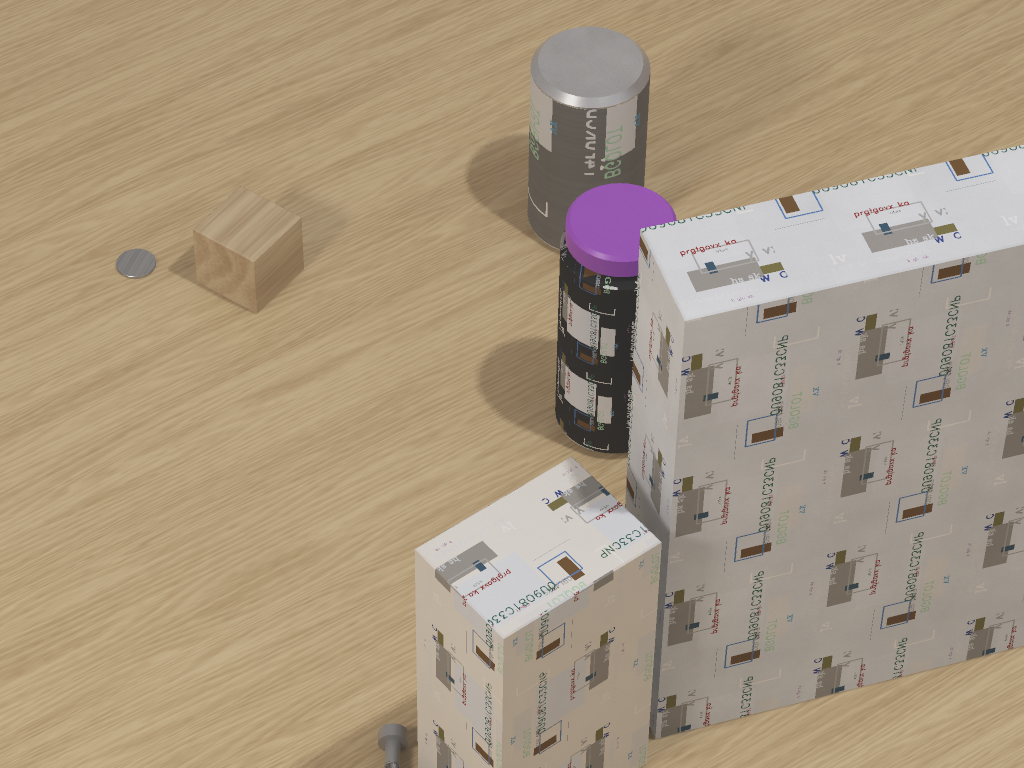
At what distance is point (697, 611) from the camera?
5.426 feet

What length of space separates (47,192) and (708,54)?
0.41 meters

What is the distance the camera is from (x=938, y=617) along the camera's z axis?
1721mm

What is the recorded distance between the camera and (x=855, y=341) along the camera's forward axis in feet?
5.06

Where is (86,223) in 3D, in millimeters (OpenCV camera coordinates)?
(-244, -92, 1964)

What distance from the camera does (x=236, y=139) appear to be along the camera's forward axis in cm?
201.3

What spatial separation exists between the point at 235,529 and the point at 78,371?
146 millimetres

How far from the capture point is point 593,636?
1596 mm

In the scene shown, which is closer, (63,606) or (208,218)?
(63,606)

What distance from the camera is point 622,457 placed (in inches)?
72.79

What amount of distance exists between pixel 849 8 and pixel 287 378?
453 mm

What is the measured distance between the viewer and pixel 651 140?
2.02 m

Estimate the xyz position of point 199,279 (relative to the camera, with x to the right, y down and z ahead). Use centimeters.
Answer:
(-17.6, -5.9, 193.0)

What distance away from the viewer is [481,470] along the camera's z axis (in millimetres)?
1842

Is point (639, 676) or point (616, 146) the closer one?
point (639, 676)

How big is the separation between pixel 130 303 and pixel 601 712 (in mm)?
428

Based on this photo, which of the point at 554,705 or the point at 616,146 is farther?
the point at 616,146
